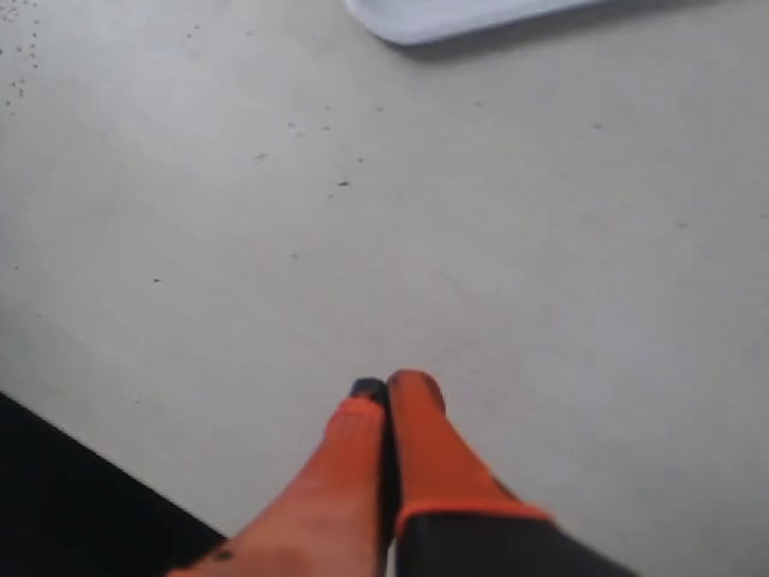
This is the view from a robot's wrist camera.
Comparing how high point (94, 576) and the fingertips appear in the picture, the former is lower.
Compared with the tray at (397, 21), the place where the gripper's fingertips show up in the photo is lower.
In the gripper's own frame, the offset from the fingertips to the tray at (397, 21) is 0.7 centimetres right, 8.2 centimetres up and 17.5 centimetres forward.
